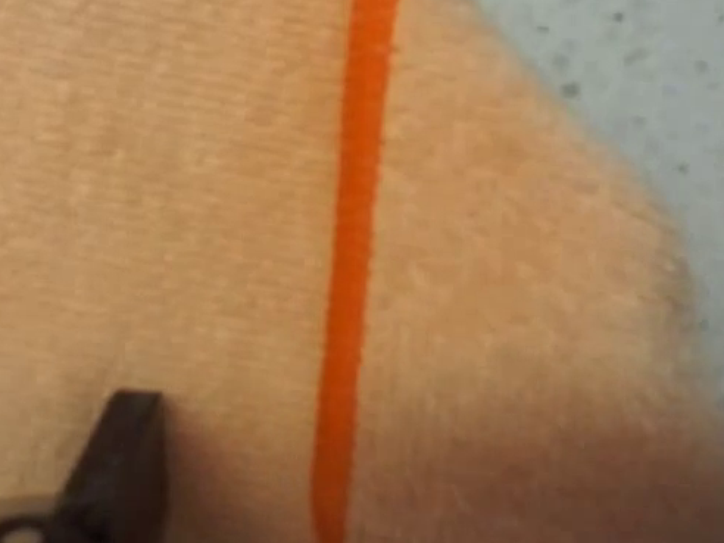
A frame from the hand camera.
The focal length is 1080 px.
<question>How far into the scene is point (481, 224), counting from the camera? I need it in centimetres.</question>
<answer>Approximately 16.4 cm.</answer>
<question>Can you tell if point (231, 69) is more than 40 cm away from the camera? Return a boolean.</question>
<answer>False</answer>
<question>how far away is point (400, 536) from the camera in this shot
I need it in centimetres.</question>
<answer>Approximately 16.5 cm.</answer>
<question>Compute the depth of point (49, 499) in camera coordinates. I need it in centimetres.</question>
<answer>Approximately 15.4 cm.</answer>
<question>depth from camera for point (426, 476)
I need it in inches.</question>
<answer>Approximately 6.5 in.</answer>
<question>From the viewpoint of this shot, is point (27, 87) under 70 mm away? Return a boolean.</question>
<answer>False</answer>
